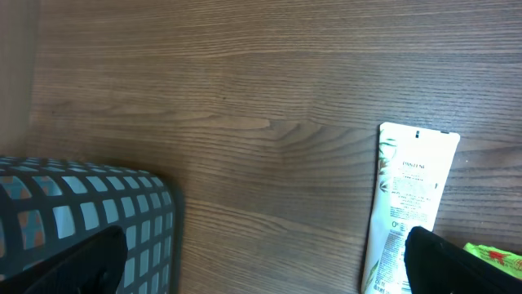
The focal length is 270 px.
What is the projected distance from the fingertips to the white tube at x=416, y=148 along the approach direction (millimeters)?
181 millimeters.
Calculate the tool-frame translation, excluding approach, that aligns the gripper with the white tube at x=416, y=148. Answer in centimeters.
16.4 centimeters to the right, then 5.1 centimeters down.
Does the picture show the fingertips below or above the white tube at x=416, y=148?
Below.
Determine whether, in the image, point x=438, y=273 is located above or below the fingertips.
Below.
